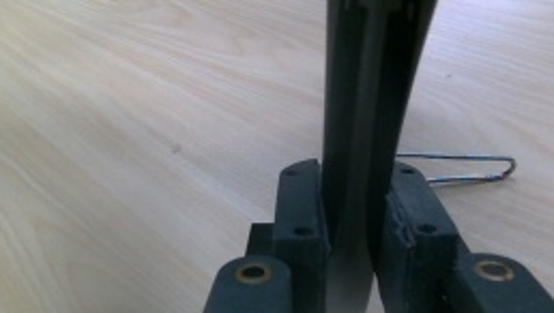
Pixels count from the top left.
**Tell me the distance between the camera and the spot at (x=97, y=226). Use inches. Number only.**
9.6

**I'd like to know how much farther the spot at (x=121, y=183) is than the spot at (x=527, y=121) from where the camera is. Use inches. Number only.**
1.4

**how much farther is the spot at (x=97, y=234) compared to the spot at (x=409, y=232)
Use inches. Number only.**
6.4

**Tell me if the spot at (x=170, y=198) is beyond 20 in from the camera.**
Nope

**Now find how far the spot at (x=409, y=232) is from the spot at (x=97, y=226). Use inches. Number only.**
8.0

